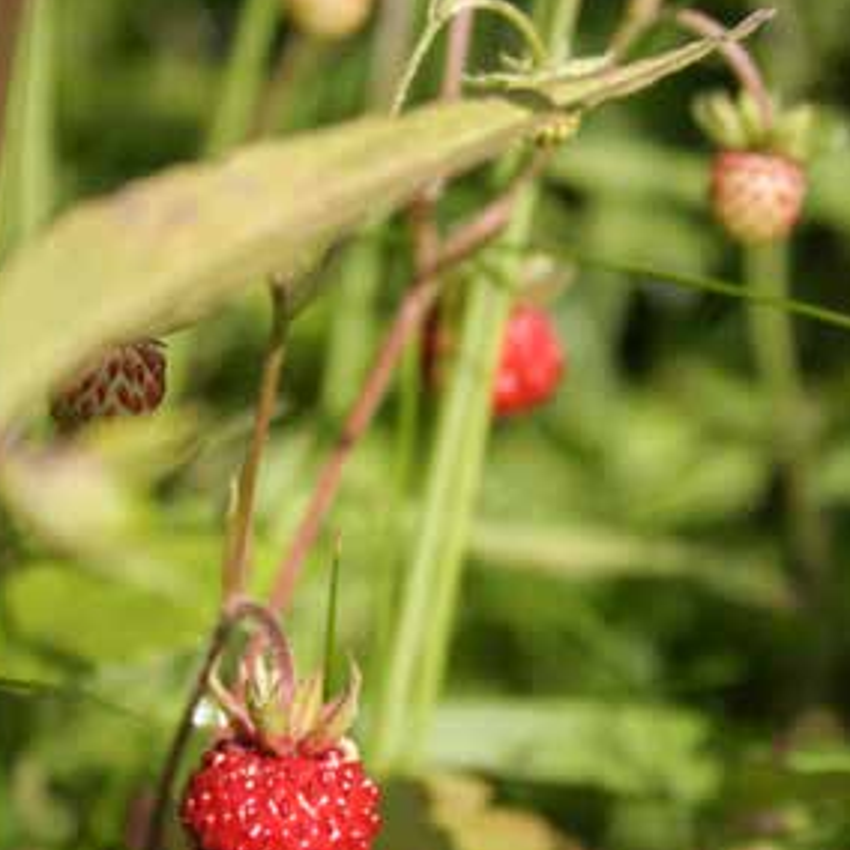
From the viewpoint of this photo, the ripe red wild strawberry @ [282, 782] is 185mm away.
From the viewpoint of this photo, the strawberry calyx @ [282, 695] is 187mm away.
From the viewpoint of this photo, the thin plant stem @ [169, 773] is 192mm away.
From the viewpoint of this photo, the large pale green leaf @ [249, 222] is 145mm away.
From the viewpoint of this photo, point [258, 755] is 188mm away.
From the viewpoint of this photo, point [719, 755] is 265mm away.
The camera is separated from point [342, 163] by 149mm.
Point [255, 184] has a depth from the camera of 147mm.
